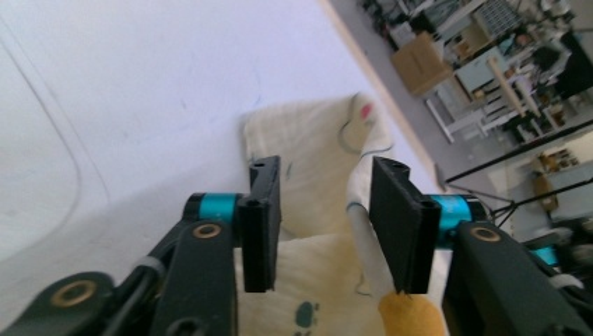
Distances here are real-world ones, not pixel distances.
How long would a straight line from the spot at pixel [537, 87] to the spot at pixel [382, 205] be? About 16.9 feet, straight-line.
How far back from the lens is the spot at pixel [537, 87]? Looks like 13.1 feet.
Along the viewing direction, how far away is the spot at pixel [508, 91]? I'd say 9.0 feet.
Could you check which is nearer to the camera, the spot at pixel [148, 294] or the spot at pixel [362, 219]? The spot at pixel [148, 294].
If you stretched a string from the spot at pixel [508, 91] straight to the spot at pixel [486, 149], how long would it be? Straight line: 2.9 feet.
